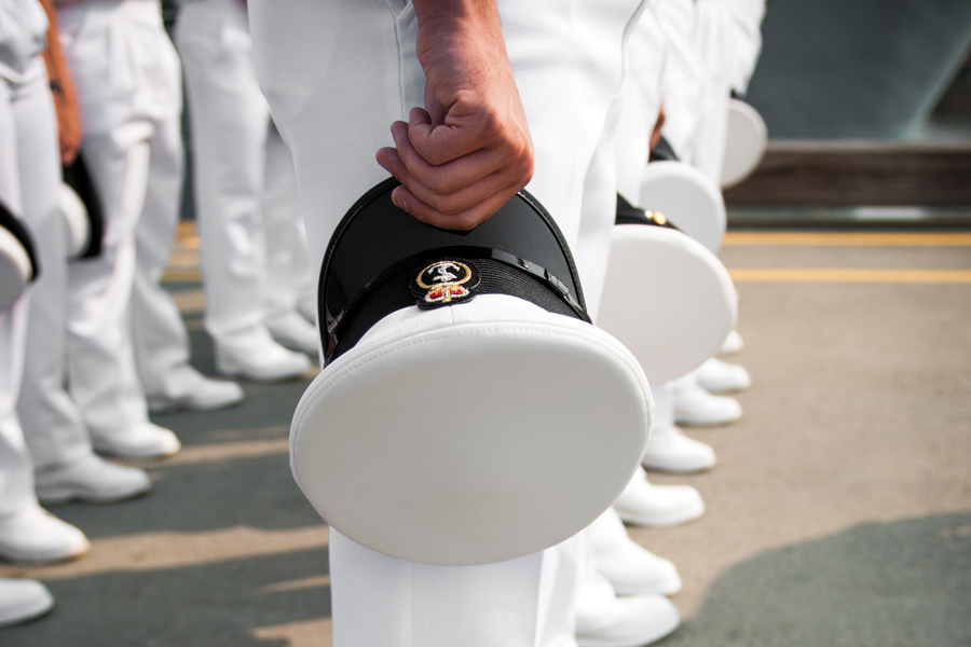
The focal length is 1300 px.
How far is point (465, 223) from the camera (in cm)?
94.4
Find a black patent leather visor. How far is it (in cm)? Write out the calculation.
Position in the image: (438, 264)
Endpoints: (322, 277), (570, 253)
Size in the image = √((570 - 322)² + (277 - 253)²) = 249 px
Actual size ≈ 18.3 cm
Distance = focal length × actual size / size in the image = 1300 × 18.3 / 249 = 95.5 cm
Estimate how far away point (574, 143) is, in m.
1.01
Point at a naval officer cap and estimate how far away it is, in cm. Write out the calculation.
Position in the image: (462, 390)
Endpoints: (387, 180), (520, 555)
Size in the image = √((520 - 387)² + (555 - 180)²) = 398 px
Actual size ≈ 28.5 cm
Distance = focal length × actual size / size in the image = 1300 × 28.5 / 398 = 93.1 cm
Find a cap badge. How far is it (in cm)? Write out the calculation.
Position in the image: (446, 284)
Endpoints: (415, 292), (477, 274)
Size in the image = √((477 - 415)² + (292 - 274)²) = 65 px
Actual size ≈ 4.6 cm
Distance = focal length × actual size / size in the image = 1300 × 4.6 / 65 = 92.0 cm
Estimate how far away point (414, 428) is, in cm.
91.1
